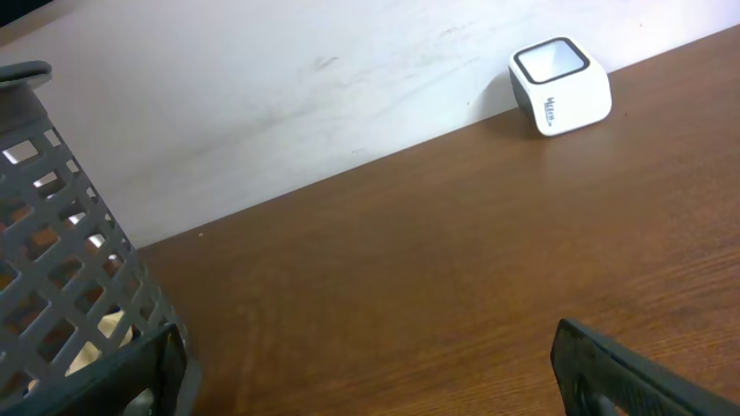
What's the distance between the gripper's fingertips and the grey basket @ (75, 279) in cm?
23.7 cm
